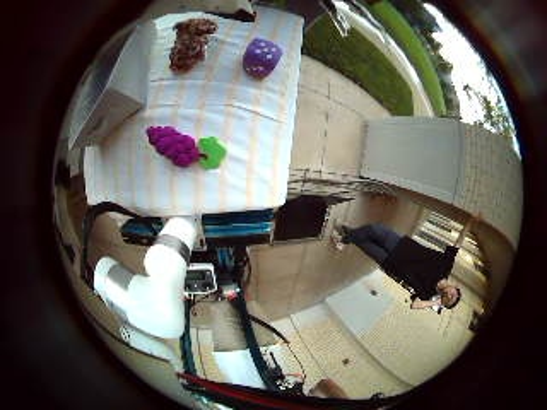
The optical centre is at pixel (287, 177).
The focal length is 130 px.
(1) dist the striped cloth @ [235, 111] to the green leaf @ [212, 154]? I need it in m. Format: JSON
Solution: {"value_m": 0.11}
(2) dist point [267, 185] to point [323, 241]? I need it in m. Format: JSON
Solution: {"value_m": 1.53}
(3) dist point [344, 279] to point [358, 202]? I need it in m. Format: JSON
Solution: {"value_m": 1.85}
(4) dist point [311, 248] to point [373, 279]? I need it in m. Format: JSON
Solution: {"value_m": 3.01}
(5) What distance is the green leaf @ [212, 154] from the camera at? I need it in m. Format: JSON
Solution: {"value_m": 0.26}
(6) Along the viewing direction, how far away is point [373, 279]? I need it in m. Format: JSON
Solution: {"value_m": 2.65}
(7) Is point [311, 248] in front of the striped cloth @ [235, 111], as seen from the camera? Format: JSON
Solution: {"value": false}
